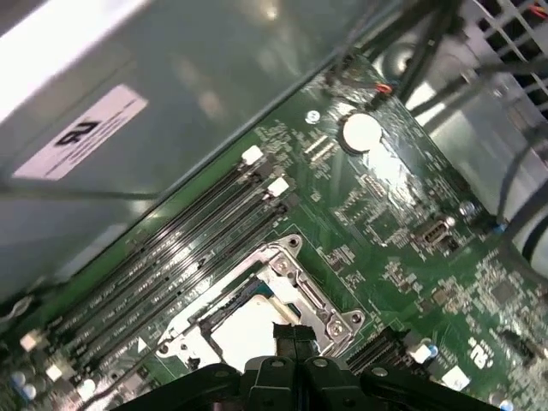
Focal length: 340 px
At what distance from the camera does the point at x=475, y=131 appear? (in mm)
about 207mm
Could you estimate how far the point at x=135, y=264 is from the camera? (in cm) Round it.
about 19cm
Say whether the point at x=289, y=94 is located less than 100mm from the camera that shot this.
nope
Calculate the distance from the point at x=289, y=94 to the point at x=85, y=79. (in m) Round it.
about 0.14m
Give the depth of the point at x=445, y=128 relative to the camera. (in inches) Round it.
about 8in
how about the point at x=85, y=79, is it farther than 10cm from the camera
nope
